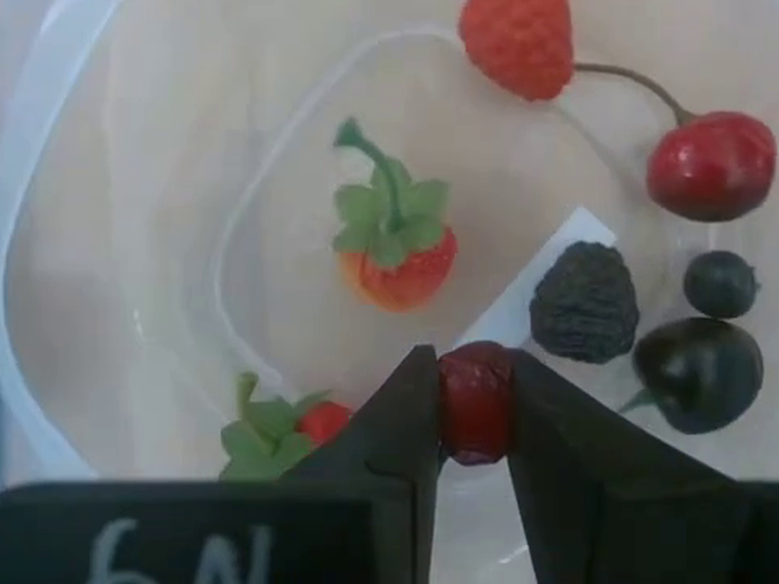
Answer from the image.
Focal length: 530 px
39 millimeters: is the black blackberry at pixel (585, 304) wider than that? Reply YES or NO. NO.
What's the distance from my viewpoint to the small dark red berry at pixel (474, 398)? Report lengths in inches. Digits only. 3.7
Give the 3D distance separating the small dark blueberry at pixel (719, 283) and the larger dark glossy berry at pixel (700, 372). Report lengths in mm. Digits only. 20
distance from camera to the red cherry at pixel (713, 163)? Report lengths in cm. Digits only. 10.4
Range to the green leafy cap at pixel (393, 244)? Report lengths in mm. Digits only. 128
